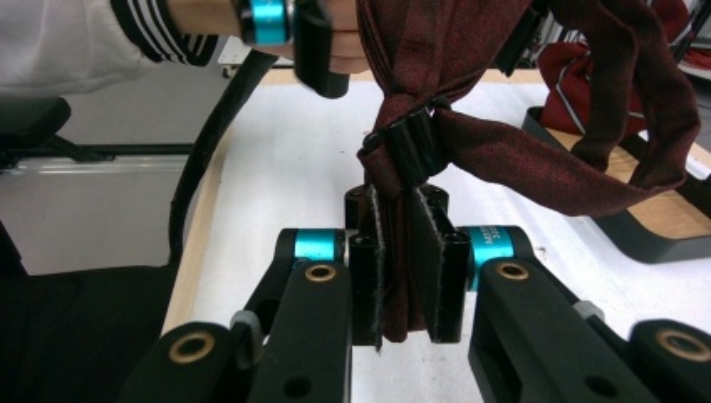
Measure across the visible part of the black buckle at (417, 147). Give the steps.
Physical size ~ 1.7 cm
Edge pixels: (403, 120), (433, 176)
Size in the image = sqrt((433 - 403)**2 + (176 - 120)**2) = 64 px
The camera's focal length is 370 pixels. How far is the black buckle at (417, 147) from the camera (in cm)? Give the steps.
Depth = focal length * physical size / size in the image = 370 * 1.7 / 64 = 9.8 cm
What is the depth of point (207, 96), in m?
1.79
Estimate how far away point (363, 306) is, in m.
0.08
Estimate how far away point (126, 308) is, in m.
0.36
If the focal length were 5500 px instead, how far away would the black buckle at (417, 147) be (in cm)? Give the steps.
Depth = focal length * physical size / size in the image = 5500 * 1.7 / 64 = 146.1 cm
